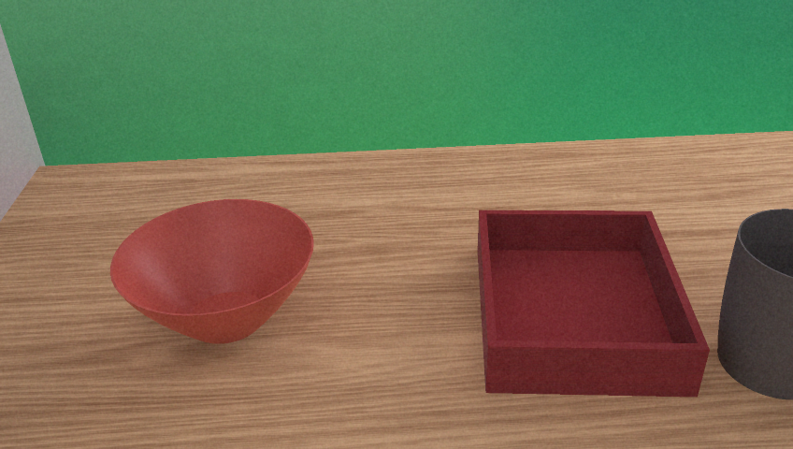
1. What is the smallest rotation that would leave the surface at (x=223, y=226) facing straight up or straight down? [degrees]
58
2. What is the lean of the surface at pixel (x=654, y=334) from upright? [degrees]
90
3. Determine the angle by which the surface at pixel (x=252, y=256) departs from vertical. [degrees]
37
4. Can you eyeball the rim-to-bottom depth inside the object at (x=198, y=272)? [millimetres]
57
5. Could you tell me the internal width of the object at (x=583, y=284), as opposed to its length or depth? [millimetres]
119
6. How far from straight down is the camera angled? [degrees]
57
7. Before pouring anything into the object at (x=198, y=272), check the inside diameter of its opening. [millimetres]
132
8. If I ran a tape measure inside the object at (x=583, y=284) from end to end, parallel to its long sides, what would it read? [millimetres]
143
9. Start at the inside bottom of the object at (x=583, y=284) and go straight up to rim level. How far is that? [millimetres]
34
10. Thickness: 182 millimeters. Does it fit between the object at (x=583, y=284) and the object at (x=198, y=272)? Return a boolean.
False
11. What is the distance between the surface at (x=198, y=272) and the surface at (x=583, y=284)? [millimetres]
283
